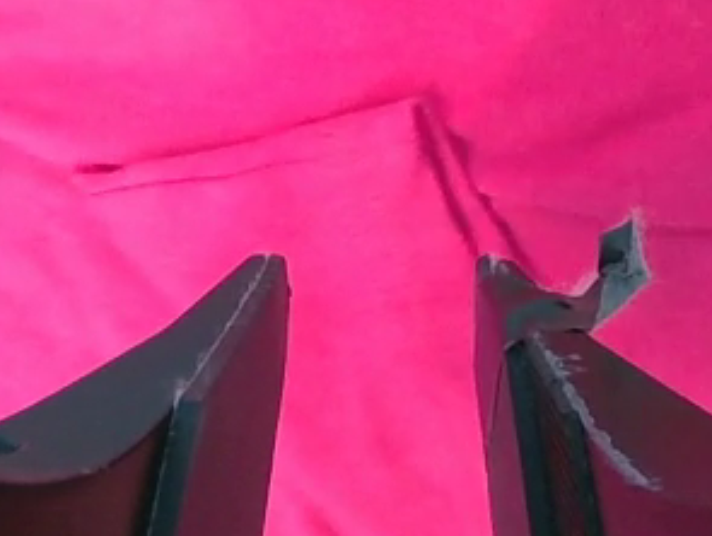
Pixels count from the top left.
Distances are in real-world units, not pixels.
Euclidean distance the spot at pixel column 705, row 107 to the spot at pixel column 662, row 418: 10.7 cm
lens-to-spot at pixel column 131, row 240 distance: 21.8 cm
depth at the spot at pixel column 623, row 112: 18.1 cm
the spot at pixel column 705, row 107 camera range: 17.5 cm
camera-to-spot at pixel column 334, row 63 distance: 19.3 cm
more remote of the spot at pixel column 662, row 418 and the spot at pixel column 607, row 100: the spot at pixel column 607, row 100
